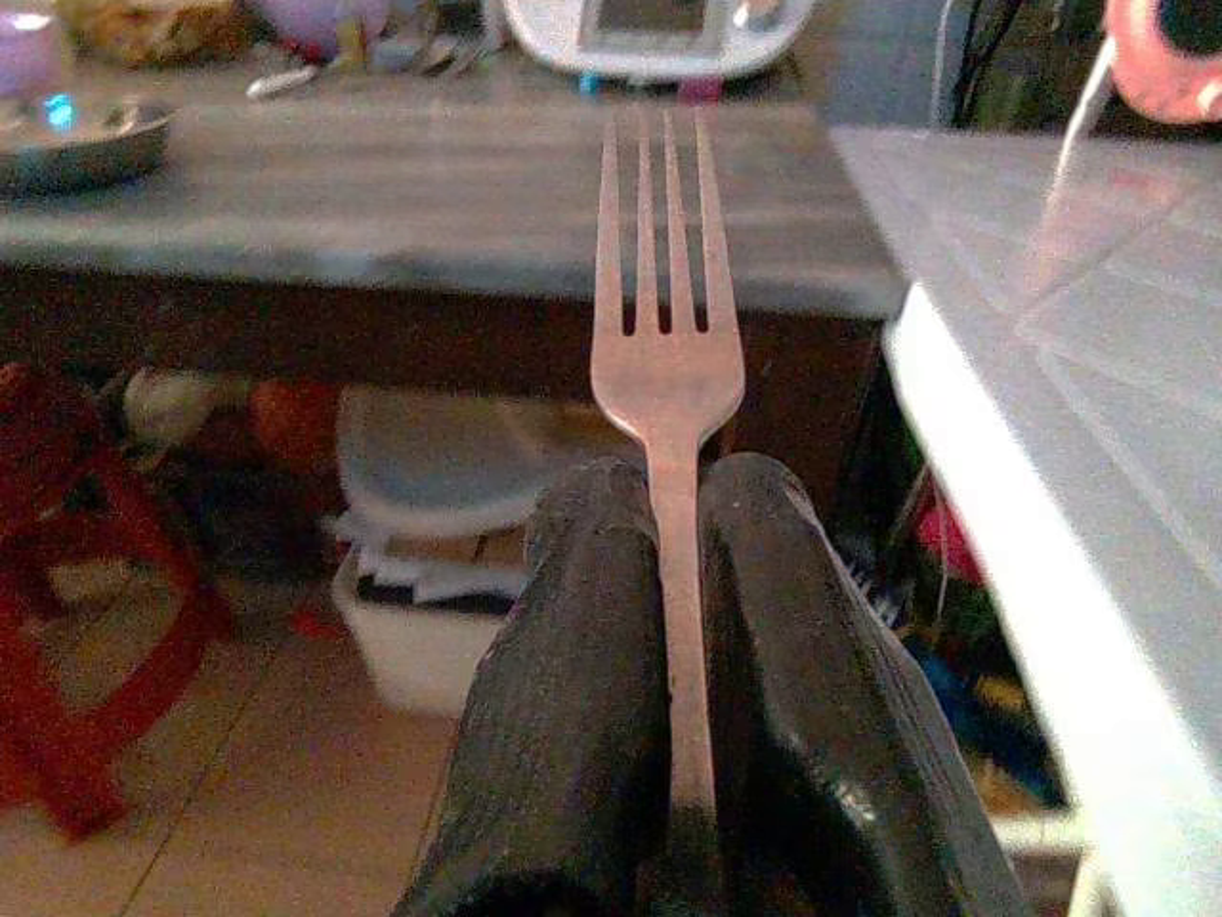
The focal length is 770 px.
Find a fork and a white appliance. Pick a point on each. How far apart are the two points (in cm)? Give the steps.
Fork: at (669, 386), depth ≈ 11.4 cm
White appliance: at (634, 39), depth ≈ 66.1 cm
Gap in the image plane ≈ 34.4 cm
Depth gap = 66.1 - 11.4 = 54.7 cm
Straight-line distance = sqrt(gap in the image plane^2 + depth gap^2) = sqrt(34.4^2 + 54.7^2) = 64.6 cm
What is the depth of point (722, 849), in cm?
6.6
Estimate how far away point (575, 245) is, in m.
0.380
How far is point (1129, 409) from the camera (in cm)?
26.7
